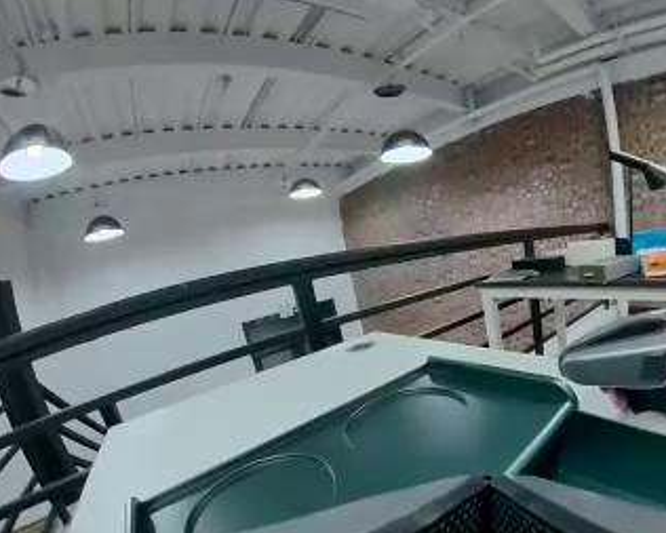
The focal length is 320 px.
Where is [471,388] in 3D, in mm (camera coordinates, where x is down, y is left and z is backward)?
(135, -145, -310)

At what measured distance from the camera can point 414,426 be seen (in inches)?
10.91

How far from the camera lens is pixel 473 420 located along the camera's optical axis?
0.809 feet

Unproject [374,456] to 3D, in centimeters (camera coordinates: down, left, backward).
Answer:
(16.1, -2.5, -24.7)

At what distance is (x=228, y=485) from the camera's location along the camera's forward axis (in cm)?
27.8

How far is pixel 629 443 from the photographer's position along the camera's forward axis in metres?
0.125

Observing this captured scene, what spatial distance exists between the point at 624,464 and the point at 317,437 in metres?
0.286

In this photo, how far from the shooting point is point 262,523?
0.208 meters

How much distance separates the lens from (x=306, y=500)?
0.719ft

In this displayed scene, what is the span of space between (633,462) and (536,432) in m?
0.079

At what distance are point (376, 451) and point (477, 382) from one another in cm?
14.3

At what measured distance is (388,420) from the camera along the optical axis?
304mm

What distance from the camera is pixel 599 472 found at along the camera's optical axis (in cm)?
14.0

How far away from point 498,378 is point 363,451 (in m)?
0.158

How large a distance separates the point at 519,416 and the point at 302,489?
19.8 centimetres

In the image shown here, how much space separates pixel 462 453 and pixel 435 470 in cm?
2.7

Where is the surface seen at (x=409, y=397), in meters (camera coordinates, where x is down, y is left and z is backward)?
(0.152, -0.082, -0.346)

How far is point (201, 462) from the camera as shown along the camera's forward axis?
0.414m
